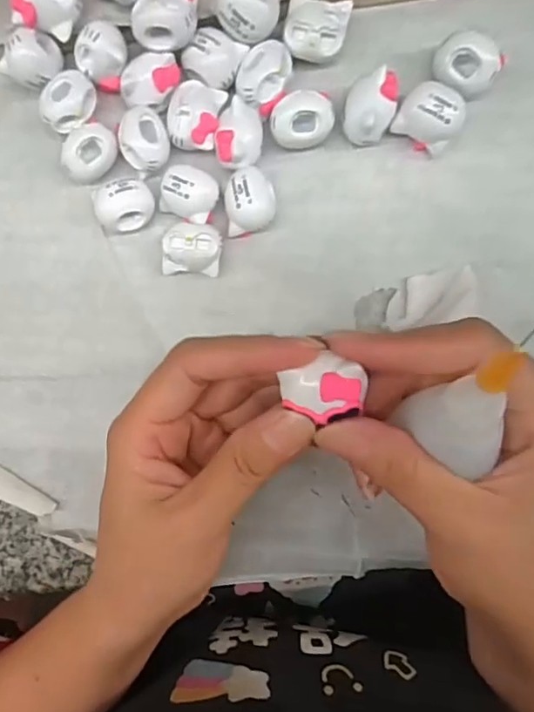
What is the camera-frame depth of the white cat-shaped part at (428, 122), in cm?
22.9
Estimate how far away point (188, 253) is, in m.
0.233
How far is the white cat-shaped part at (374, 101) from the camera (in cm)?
23.2
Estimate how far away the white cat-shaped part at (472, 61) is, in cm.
22.6
